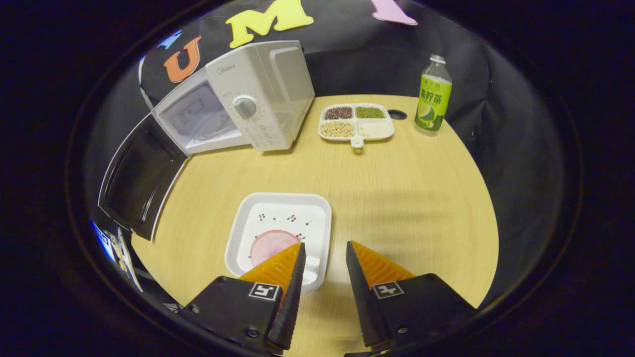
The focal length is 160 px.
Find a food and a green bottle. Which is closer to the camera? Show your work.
Food: at (336, 129), depth ≈ 30.6 cm
Green bottle: at (435, 89), depth ≈ 16.8 cm
Depths: 16.8 < 30.6
Closer to the camera: green bottle
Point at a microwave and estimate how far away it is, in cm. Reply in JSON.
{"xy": [239, 103], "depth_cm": 19.0}
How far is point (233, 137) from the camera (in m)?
0.320
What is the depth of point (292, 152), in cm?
30.6
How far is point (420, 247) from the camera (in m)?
0.156
